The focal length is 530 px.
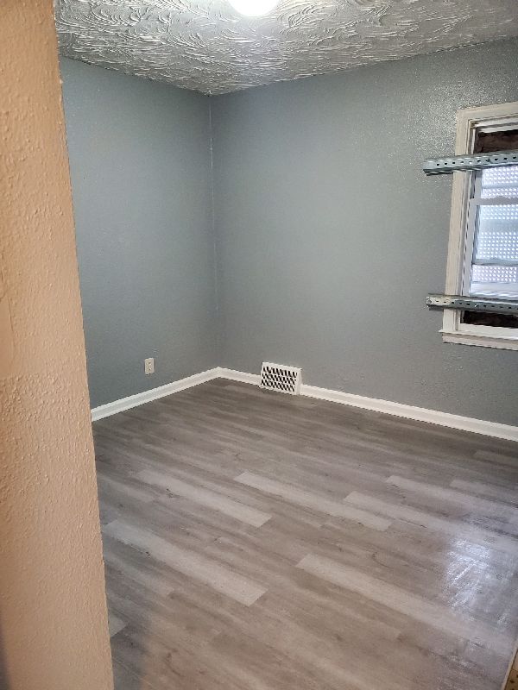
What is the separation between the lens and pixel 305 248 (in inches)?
151

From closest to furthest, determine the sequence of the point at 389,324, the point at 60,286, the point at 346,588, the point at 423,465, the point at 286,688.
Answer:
the point at 60,286 → the point at 286,688 → the point at 346,588 → the point at 423,465 → the point at 389,324

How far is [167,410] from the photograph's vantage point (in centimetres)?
377

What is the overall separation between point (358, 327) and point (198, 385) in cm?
141

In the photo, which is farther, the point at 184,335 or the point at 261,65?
the point at 184,335

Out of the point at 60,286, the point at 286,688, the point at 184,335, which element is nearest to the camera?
the point at 60,286

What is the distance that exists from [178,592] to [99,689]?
934 mm

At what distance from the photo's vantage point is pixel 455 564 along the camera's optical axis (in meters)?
2.07

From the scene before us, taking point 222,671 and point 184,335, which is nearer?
point 222,671

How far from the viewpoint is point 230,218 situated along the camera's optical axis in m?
4.19

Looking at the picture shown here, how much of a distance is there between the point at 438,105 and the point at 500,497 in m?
2.23

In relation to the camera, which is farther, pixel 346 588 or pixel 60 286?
pixel 346 588

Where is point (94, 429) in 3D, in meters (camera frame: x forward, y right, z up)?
(3.40, -1.06, -0.54)

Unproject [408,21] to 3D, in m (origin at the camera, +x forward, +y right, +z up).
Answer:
(2.58, 0.73, 1.57)

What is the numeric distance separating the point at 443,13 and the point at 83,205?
2.27 metres

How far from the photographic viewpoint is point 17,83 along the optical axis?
0.71 metres

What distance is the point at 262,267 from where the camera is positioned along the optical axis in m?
4.09

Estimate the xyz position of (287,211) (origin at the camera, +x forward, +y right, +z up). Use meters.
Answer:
(3.87, 0.21, 0.97)

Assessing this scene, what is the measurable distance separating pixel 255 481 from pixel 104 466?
34.2 inches

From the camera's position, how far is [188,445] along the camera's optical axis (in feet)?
10.5

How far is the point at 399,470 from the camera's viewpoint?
2.86m

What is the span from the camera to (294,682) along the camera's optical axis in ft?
5.05

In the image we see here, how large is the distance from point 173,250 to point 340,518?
2.42 m
